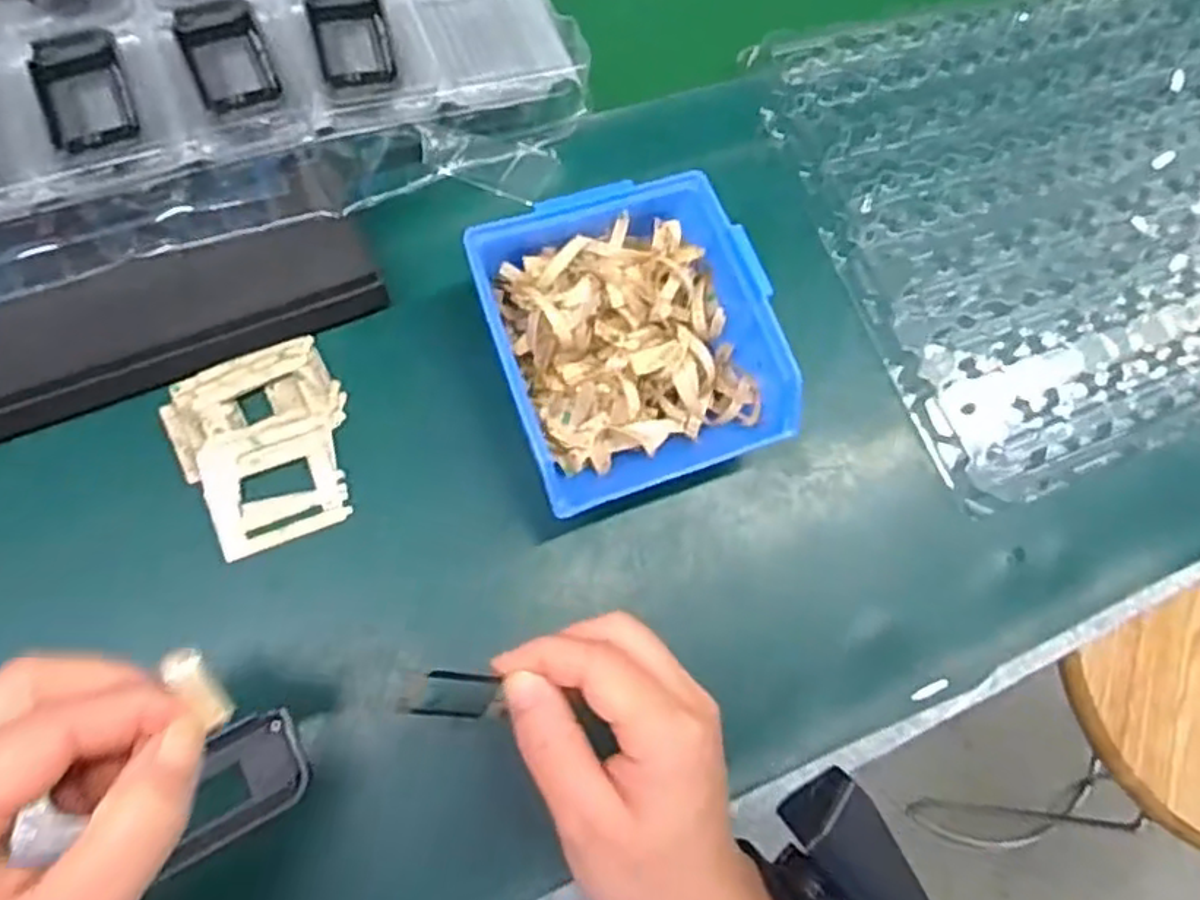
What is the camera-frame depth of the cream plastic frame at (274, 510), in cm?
38.1
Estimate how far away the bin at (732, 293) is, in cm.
40.1
